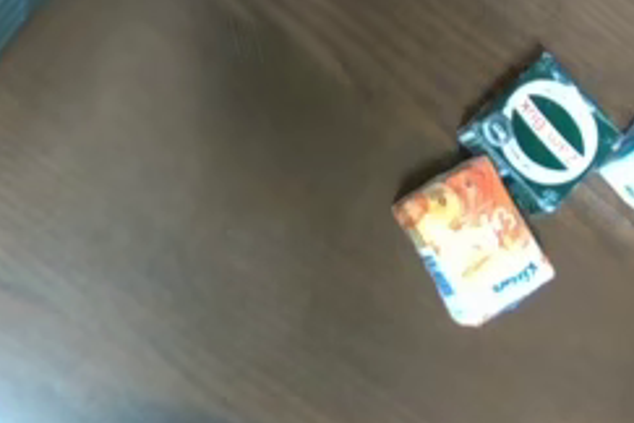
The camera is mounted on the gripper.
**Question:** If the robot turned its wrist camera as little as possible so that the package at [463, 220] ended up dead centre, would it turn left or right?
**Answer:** right

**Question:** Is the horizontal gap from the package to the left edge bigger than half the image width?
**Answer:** yes

